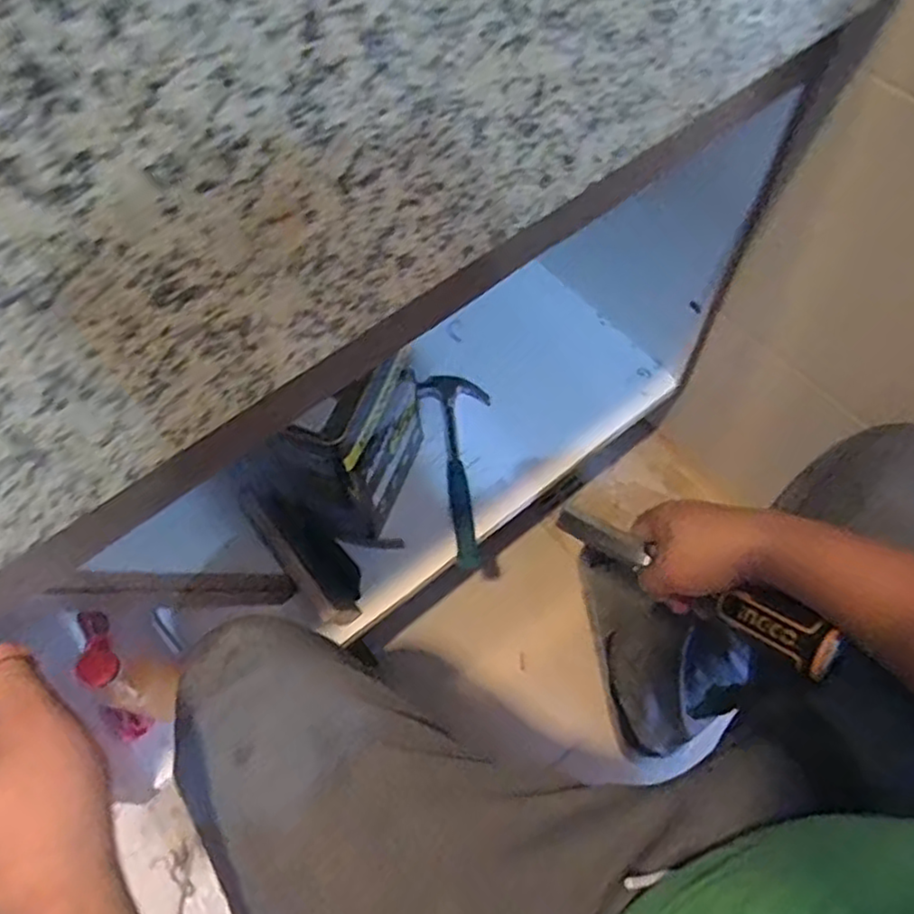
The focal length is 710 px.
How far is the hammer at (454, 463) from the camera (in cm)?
86.3
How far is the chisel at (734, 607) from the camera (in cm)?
55.2
